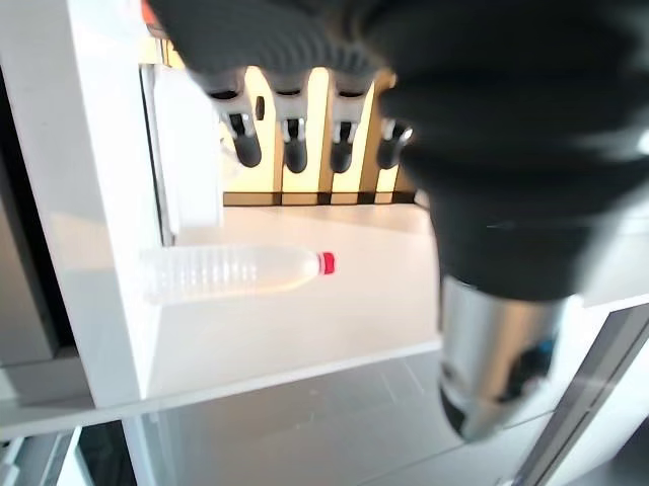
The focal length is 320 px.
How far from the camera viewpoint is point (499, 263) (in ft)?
0.217

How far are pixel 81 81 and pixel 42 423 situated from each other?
0.264 m

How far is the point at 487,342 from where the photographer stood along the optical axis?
0.076m

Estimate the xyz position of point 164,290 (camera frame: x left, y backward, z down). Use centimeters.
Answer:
(16.7, -31.8, 2.9)

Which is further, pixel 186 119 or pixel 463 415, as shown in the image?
pixel 186 119

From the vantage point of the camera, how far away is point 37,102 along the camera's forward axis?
173mm

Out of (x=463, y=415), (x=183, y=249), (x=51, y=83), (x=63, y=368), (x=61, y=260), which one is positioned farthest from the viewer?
(x=183, y=249)

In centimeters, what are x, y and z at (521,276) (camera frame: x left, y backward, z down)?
(-3.9, -6.5, 0.3)

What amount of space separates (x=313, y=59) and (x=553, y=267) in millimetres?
69

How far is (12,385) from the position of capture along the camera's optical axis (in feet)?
0.827

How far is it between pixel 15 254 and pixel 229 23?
246 millimetres

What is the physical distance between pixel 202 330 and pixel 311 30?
0.354 m

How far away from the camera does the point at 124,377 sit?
265mm

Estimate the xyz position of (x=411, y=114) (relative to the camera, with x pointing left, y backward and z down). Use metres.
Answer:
(-0.016, -0.063, -0.029)

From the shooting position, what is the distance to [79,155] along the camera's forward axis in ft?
0.625

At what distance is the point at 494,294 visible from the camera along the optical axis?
0.230ft

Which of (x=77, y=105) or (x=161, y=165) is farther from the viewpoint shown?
(x=161, y=165)

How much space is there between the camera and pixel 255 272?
13.77 inches

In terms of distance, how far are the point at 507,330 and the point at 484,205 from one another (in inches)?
1.22

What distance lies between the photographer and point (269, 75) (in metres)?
0.125

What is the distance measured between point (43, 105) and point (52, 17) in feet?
0.147

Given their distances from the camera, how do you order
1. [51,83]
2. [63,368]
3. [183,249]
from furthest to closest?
1. [183,249]
2. [63,368]
3. [51,83]

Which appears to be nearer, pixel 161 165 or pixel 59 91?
pixel 59 91
